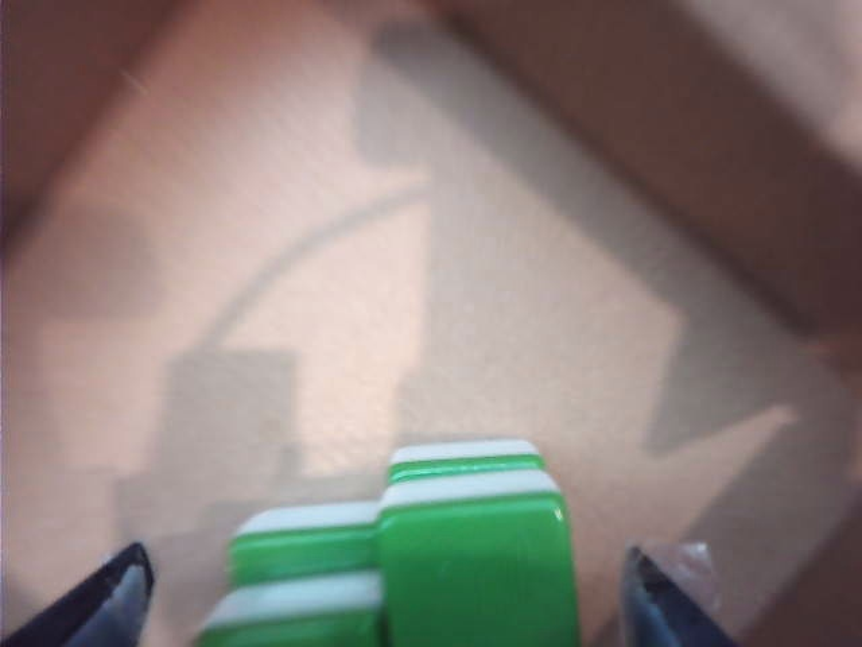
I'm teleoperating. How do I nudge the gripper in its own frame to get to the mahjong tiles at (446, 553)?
Right 1.0 cm, up 0.2 cm, forward 0.2 cm
